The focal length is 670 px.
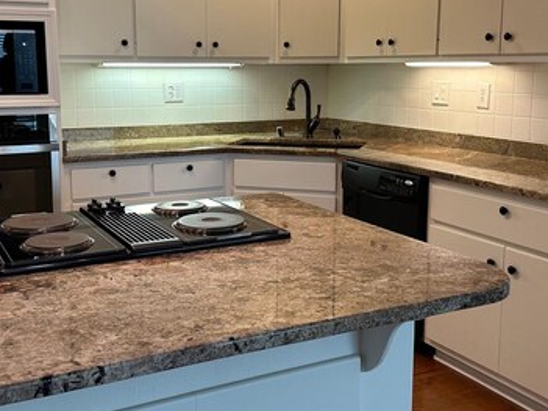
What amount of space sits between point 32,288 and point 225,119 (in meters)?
2.93

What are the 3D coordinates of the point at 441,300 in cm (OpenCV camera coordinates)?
(31, 18, 131)

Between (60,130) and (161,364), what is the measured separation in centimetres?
236

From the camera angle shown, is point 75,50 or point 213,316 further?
point 75,50

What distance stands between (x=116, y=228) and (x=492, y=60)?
1942 millimetres

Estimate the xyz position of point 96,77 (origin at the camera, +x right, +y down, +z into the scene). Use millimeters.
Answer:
(-1007, -724, 3727)

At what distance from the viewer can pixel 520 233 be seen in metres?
2.59

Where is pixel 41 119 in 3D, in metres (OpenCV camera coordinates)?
(-1.11, -0.41, 3.14)

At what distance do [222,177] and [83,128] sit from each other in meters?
0.85

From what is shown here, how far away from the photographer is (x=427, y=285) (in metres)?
1.38

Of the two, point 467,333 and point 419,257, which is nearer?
point 419,257

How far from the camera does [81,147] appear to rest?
11.6ft

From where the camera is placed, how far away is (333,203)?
3.55m

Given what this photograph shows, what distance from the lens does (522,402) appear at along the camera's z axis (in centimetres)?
280

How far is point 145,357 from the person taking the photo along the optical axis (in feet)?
3.38

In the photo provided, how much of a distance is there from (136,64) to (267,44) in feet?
2.49

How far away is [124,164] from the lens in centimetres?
335

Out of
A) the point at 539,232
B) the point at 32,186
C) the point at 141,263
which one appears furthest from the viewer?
the point at 32,186

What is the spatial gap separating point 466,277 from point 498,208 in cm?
132

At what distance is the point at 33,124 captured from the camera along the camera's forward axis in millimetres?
3132

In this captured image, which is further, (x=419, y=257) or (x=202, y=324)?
(x=419, y=257)

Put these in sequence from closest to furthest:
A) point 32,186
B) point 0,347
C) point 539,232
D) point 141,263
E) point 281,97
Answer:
1. point 0,347
2. point 141,263
3. point 539,232
4. point 32,186
5. point 281,97

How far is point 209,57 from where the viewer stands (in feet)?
12.2
